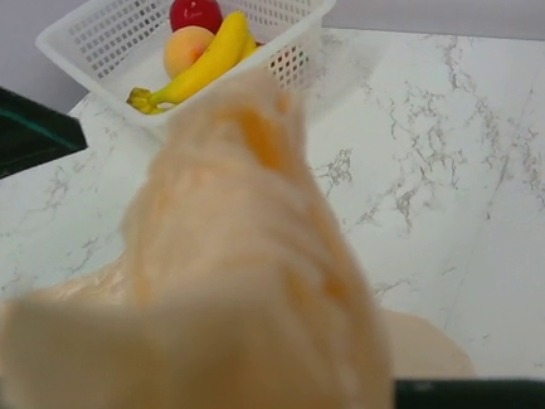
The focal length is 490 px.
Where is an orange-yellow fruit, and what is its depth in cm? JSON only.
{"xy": [186, 44], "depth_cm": 58.6}
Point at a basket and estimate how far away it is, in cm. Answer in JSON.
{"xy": [108, 43], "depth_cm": 71.8}
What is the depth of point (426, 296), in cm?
39.3
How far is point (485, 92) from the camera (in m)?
0.523
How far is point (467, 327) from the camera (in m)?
0.368
